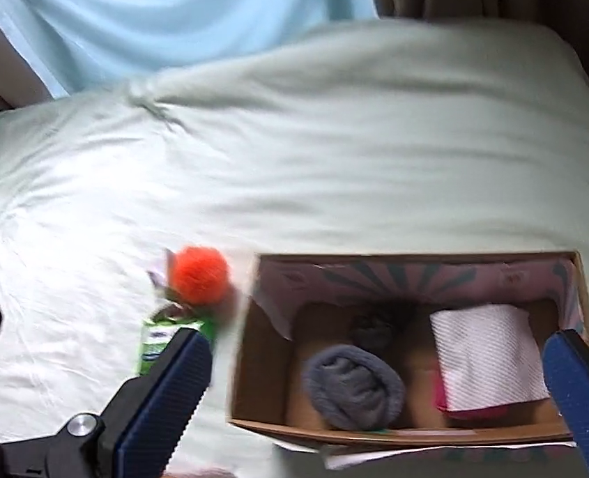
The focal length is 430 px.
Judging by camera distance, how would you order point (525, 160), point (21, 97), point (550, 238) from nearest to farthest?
point (550, 238)
point (525, 160)
point (21, 97)

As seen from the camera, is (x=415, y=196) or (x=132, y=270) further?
(x=132, y=270)

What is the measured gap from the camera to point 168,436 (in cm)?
9.0

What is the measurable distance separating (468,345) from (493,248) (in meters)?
0.14

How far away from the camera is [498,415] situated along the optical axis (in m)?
0.31

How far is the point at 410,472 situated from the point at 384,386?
0.09 m

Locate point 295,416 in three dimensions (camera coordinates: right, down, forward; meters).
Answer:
(-0.004, 0.174, 0.397)

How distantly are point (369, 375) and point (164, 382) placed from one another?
0.909ft

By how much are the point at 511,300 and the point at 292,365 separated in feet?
0.75

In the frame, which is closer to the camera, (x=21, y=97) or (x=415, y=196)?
(x=415, y=196)

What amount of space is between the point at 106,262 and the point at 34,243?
221 mm

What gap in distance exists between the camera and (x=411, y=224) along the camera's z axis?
47.4 cm

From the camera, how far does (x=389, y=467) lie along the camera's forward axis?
0.35 m

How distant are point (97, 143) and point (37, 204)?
175mm

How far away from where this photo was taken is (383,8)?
2.259 feet

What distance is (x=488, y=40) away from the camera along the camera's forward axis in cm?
55.3

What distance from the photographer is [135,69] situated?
1.09 meters

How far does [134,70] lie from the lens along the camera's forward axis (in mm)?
1098

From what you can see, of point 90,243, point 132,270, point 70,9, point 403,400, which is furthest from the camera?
point 70,9

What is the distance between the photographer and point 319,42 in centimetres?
65.0

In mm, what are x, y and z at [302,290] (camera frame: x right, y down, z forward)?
(8, 52, 434)

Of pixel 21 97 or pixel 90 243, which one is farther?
pixel 21 97

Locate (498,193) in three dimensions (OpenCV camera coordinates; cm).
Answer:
(23.6, -5.2, 45.5)
